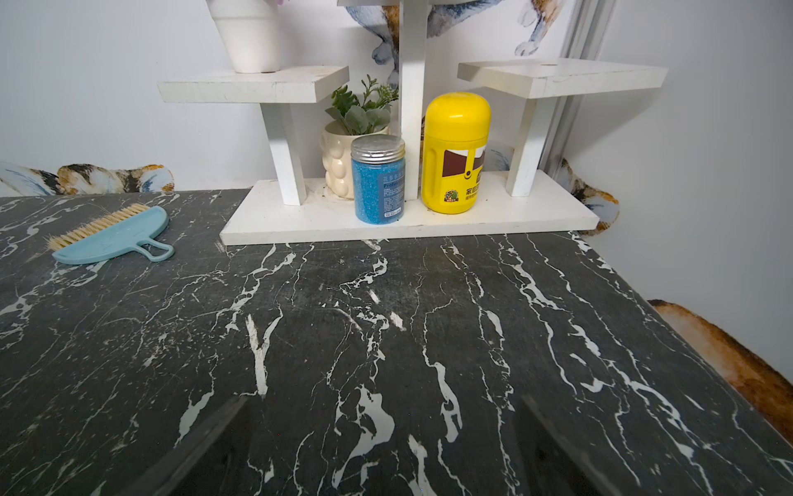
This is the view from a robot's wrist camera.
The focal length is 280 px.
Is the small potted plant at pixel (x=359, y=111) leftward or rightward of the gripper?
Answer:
left
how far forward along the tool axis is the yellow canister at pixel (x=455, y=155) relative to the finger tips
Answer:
25.8cm from the fingertips.
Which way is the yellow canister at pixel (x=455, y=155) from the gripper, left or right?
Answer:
Right, as far as I can tell.
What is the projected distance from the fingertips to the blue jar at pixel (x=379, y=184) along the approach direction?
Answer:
The blue jar at pixel (x=379, y=184): 24.8cm.
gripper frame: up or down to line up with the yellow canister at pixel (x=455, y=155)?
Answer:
The gripper should go up.
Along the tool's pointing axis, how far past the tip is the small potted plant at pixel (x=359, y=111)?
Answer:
It's 31.6cm.
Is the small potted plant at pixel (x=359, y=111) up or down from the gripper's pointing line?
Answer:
Move the gripper up.
